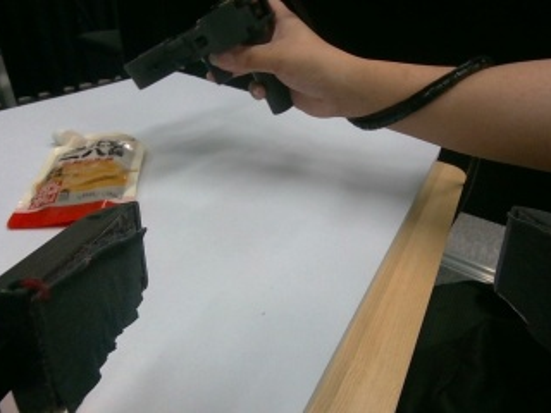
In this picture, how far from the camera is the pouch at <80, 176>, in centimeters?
33.7
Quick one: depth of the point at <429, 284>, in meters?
0.313
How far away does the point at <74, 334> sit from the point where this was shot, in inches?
2.6
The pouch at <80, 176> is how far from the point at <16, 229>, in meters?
0.068
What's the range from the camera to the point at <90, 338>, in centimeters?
7.0
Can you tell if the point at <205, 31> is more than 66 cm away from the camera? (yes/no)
No.
